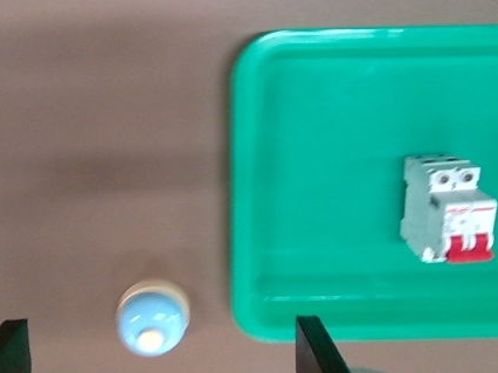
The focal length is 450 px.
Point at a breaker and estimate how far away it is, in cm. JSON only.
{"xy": [448, 211], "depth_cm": 31.5}
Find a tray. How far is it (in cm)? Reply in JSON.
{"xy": [306, 171], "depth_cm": 37.3}
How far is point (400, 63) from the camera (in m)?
0.344
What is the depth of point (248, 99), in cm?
32.6
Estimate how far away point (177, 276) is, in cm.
40.6
